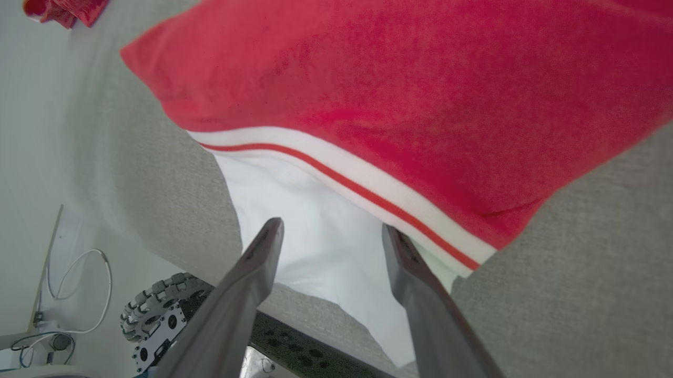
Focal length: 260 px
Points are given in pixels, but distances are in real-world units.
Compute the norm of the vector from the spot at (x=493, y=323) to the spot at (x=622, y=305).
47 mm
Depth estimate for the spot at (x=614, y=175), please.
98 mm
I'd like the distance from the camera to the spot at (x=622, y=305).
93 mm
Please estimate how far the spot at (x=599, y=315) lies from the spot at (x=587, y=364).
20 mm
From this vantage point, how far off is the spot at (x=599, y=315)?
96 mm
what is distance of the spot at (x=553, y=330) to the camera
102 mm
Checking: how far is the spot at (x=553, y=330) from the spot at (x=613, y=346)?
21 mm
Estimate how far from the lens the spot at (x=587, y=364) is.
96 mm
